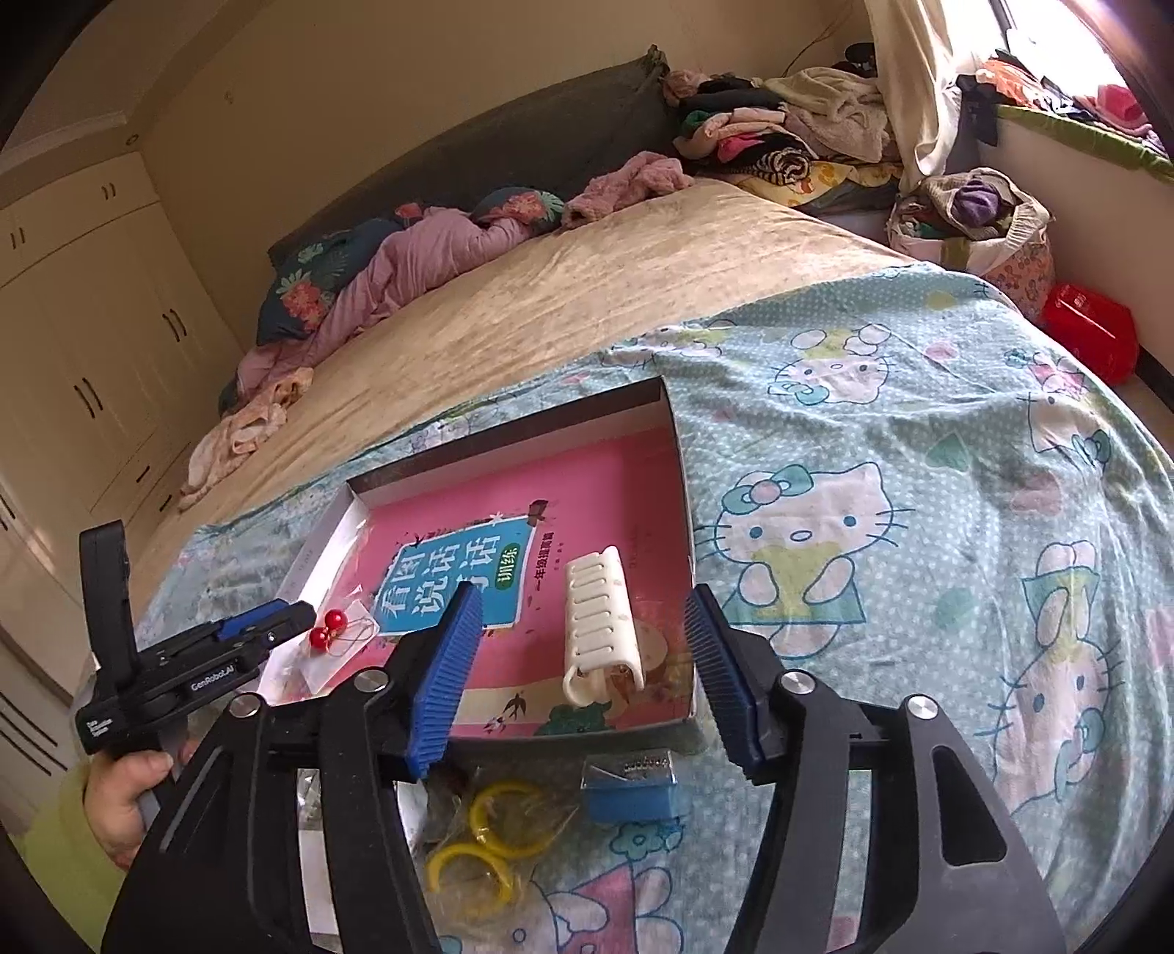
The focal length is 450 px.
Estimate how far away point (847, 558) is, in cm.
18.1
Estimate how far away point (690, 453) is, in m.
0.28
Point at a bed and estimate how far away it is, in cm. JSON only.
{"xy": [918, 456], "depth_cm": 20.2}
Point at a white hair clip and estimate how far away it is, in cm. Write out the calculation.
Pixel: (599, 632)
Edge pixels: (565, 632), (632, 619)
Size in the image = √((632 - 565)² + (632 - 619)²) = 68 px
True size ≈ 2.6 cm
Depth = focal length · true size / size in the image = 450 · 2.6 / 68 = 17.2 cm
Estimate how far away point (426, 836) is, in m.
0.16
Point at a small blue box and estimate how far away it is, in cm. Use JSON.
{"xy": [632, 789], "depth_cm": 12.0}
